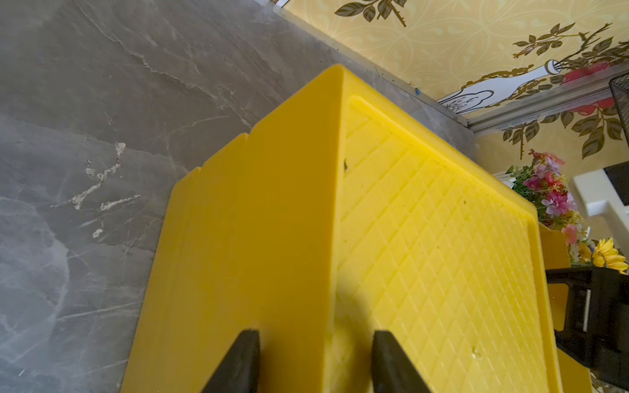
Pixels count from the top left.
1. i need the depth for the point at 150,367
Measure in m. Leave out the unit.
0.174
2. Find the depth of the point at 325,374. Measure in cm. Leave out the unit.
7.0
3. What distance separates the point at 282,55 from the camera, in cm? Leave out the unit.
37.6
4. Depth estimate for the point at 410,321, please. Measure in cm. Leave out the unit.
10.2
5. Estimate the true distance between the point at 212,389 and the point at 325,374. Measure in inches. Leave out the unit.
1.0
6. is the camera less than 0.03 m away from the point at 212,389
Nope
